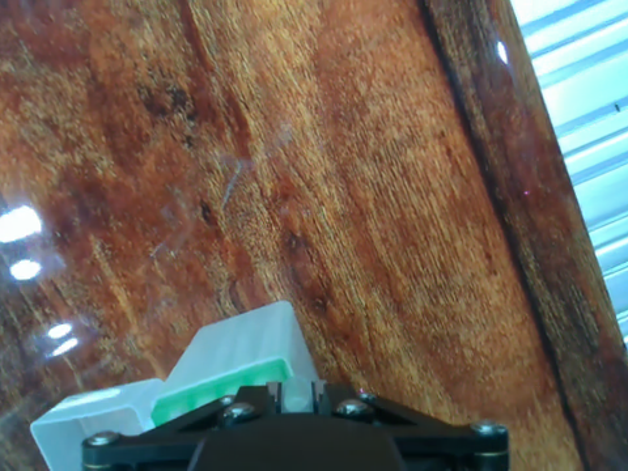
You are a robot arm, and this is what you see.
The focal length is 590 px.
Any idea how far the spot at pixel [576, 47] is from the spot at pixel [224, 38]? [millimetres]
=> 262 millimeters
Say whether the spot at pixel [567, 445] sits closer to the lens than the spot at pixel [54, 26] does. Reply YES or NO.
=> NO
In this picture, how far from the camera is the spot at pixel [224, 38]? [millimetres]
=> 433 millimeters
